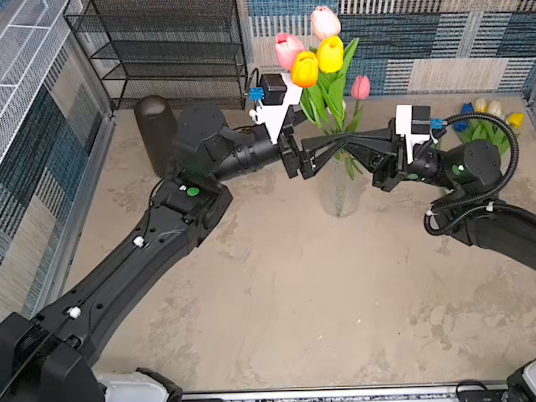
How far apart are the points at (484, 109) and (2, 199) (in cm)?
110.6
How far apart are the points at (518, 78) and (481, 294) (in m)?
0.653
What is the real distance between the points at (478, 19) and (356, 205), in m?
0.560
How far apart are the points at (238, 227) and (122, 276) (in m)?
0.520
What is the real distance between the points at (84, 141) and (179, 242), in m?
0.763
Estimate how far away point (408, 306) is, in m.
0.879
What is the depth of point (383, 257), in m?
0.948
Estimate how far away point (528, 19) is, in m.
1.110
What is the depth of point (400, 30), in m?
1.128
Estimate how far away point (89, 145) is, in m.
1.175
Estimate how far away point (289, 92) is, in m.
0.546
